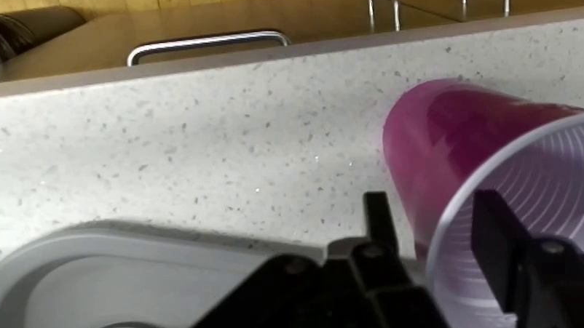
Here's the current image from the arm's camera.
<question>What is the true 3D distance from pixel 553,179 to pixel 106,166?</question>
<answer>My estimate is 19.5 cm.</answer>
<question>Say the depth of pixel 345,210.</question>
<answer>27.1 cm, roughly.</answer>
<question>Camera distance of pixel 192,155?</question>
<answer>Estimated at 25.0 cm.</answer>
